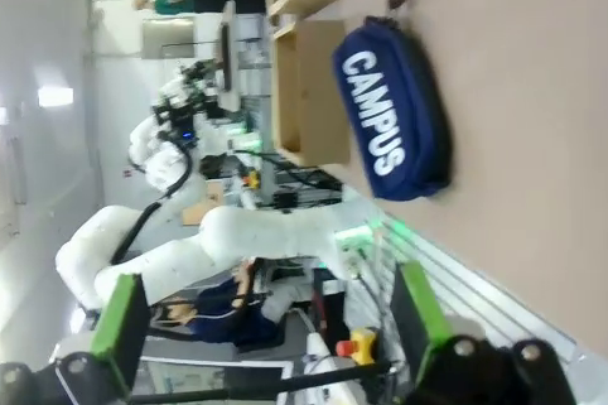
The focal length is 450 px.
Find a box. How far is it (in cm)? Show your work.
Position in the image: (312, 126)
Edge pixels: (310, 22), (310, 165)
Span in pixels = 165 - 22 = 143 px
Actual span ≈ 23.5 cm
Distance from the camera = focal length · actual span / span in pixels = 450 · 23.5 / 143 = 74.0 cm
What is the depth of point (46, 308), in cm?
364.7
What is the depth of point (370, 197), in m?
0.67
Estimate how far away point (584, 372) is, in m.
0.36
